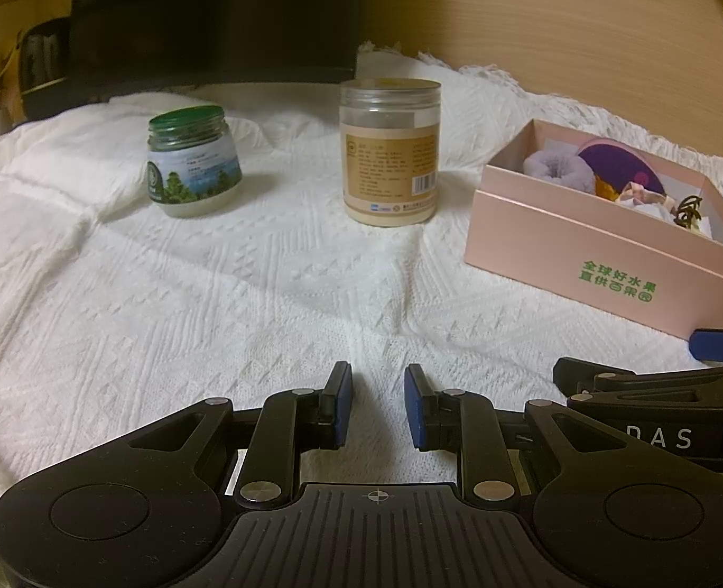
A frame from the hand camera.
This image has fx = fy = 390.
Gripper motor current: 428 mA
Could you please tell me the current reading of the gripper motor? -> The gripper motor current is 428 mA.
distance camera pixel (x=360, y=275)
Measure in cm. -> 22.6 centimetres
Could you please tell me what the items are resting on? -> A white textured cloth.
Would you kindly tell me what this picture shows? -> The picture shows a black robot gripper facing two jars and an open pink box of small items on a white cloth.
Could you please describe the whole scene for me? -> A black two-fingered gripper reaches in from the bottom of the view over a white textured cloth. Beyond it stand a jar with a green lid, a clear-lidded container with a tan label, and a pink box with green Chinese writing that holds various small items. A dark object and a wooden surface can be seen in the background.
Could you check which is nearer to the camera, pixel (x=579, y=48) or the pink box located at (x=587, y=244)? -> the pink box located at (x=587, y=244)
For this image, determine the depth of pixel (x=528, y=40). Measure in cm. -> 37.8 centimetres
